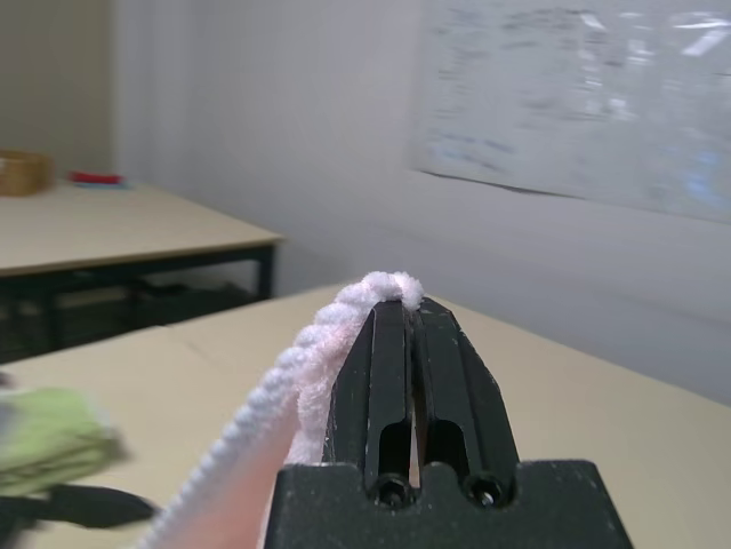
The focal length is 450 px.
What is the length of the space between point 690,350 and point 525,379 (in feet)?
1.79

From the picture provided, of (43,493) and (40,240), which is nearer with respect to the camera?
(43,493)

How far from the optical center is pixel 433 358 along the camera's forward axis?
9.5cm

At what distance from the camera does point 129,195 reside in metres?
1.88

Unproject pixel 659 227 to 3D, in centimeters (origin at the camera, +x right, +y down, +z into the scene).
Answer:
(69.8, -11.1, 104.4)

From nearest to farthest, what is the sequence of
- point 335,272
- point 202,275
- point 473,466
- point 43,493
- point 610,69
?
1. point 473,466
2. point 43,493
3. point 610,69
4. point 335,272
5. point 202,275

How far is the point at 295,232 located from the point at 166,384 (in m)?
1.30

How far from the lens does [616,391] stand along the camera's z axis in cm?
79.9

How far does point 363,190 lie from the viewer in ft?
5.23

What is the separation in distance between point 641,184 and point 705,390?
50.5cm

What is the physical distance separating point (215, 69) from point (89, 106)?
660 millimetres

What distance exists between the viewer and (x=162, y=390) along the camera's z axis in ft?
2.01

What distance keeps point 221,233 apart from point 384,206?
21.78 inches

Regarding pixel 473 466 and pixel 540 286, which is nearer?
pixel 473 466

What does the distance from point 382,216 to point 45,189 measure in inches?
52.67

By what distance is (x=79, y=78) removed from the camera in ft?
6.72

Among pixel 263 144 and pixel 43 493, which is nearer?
pixel 43 493

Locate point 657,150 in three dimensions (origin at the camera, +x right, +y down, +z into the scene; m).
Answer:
(0.674, -0.283, 1.015)

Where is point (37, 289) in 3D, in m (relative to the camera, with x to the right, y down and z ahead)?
(-0.776, 0.037, 1.065)

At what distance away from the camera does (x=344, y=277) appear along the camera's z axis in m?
1.76

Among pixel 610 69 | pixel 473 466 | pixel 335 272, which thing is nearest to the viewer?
pixel 473 466

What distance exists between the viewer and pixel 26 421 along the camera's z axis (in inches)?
17.79

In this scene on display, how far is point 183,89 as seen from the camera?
219.7 centimetres
